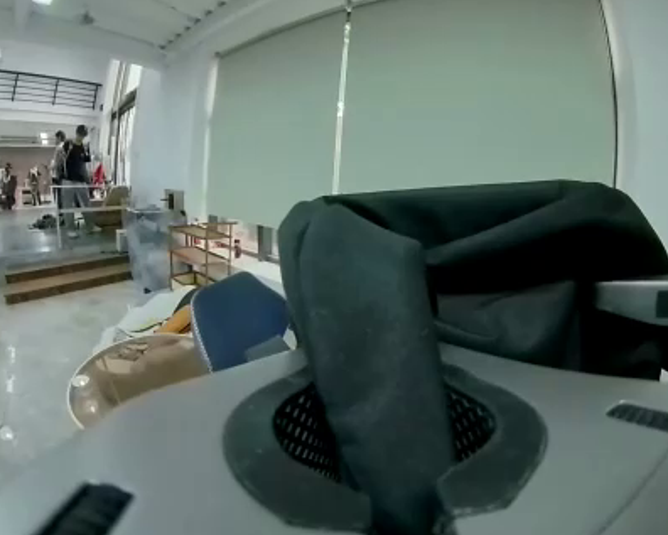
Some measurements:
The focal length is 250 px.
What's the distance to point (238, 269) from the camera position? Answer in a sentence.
Point (238, 269) has a depth from the camera of 7.4 ft.
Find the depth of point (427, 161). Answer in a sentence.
Point (427, 161) lies at roughly 4.5 ft from the camera.
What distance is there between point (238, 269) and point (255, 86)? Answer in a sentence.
The distance from point (238, 269) to point (255, 86) is 5.6 ft.
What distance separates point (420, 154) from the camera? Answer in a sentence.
Point (420, 154) is at a depth of 4.5 ft.
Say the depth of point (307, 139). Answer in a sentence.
Seen from the camera, point (307, 139) lies at a depth of 5.9 ft.
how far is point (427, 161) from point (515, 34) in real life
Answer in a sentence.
The distance separating point (515, 34) and point (427, 161) is roughly 3.2 ft.
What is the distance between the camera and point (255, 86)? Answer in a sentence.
The distance from the camera to point (255, 86) is 6.6 ft.
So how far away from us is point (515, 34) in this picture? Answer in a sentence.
Measured from the camera, point (515, 34) is 2.8 ft away.
